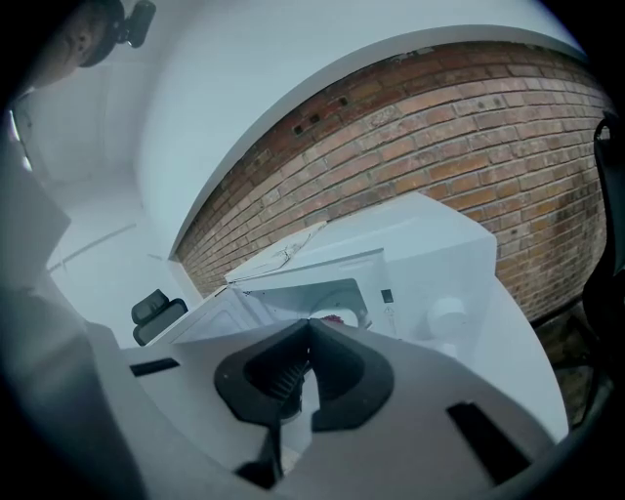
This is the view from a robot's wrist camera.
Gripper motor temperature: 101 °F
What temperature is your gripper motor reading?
101 °F
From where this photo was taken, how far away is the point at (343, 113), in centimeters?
40.7 centimeters.
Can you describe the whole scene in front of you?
My dark gripper fingers are pointed at a white box-shaped appliance that looks like an open microwave, with something reddish inside it. It sits on a white surface beside a brick wall. Part of a person's head is visible at the upper left, and there are dark chair-like shapes near the edges.
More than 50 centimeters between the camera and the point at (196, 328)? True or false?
false
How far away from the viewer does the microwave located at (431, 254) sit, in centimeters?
9.7 centimeters.
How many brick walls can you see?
There is one brick wall.
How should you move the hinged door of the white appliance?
Swing it gently on its hinge.
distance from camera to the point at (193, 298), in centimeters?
Looks like 186.1 centimeters.
